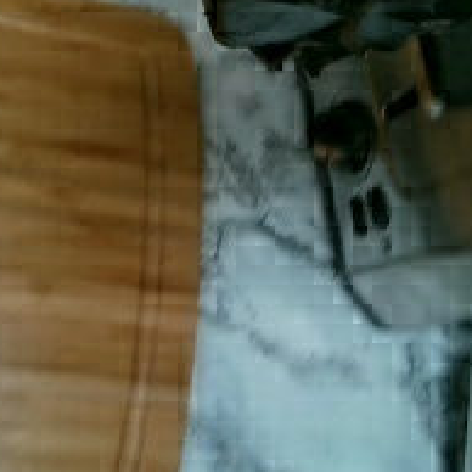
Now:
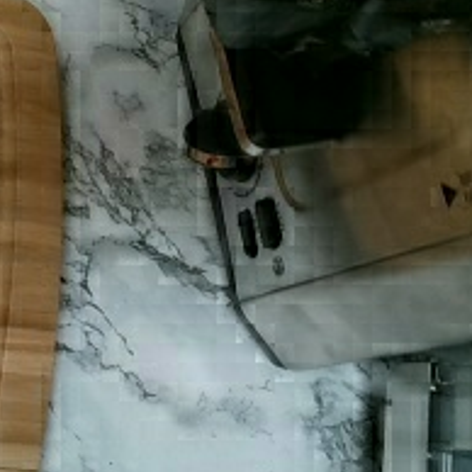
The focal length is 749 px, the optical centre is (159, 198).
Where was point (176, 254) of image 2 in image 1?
[290, 233]
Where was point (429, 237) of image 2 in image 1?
out of view
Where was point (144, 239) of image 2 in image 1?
[263, 220]
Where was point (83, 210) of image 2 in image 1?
[213, 196]
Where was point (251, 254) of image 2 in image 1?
[361, 233]
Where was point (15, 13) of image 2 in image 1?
[159, 30]
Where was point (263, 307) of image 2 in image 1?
[371, 279]
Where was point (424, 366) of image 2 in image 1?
out of view
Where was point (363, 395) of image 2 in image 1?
[450, 355]
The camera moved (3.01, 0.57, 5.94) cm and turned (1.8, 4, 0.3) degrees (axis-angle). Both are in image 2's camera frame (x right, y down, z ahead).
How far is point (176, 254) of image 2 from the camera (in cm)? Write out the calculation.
In image 1: (290, 233)
Lens distortion: small
Corrected for the turn = (290, 233) rotated by (-1.8, -4, -0.3) degrees = (237, 256)
Shift in x = 237 - 176 = 61 px
Pixels from centre = 237 - 159 = 78 px
Depth = (focal length * move right - pixels from centre * move ahead) / shift = (749 * 3.01 - 78 * 5.94) / 61 = (2254.49 - 463.32) / 61 = 1791.17 / 61 = 29.4 cm
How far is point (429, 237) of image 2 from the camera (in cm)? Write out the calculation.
In image 1: out of view, so can't triangulate
Depth ~ 17.2 cm
